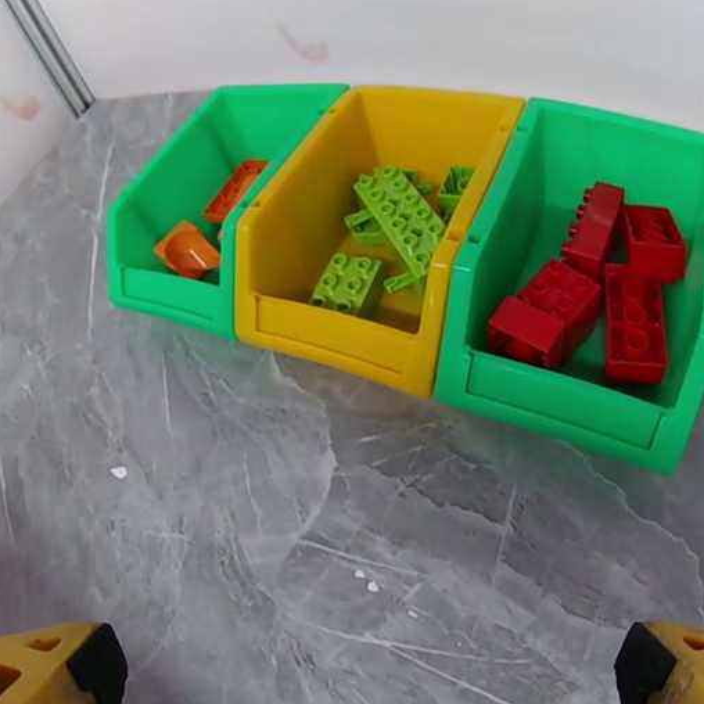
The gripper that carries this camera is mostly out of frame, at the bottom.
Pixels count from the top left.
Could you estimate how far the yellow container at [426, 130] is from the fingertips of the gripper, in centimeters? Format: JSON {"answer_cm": 33.6}
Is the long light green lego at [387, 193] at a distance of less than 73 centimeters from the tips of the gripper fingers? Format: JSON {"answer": true}
